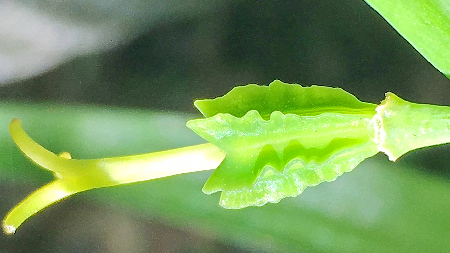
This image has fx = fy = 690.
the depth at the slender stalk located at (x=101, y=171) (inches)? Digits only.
1.8
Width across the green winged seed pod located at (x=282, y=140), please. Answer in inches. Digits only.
0.3
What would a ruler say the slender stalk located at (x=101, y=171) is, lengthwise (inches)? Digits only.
0.6
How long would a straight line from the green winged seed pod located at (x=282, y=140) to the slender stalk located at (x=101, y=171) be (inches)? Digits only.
0.5
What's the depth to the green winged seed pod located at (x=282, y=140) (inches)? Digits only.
1.8
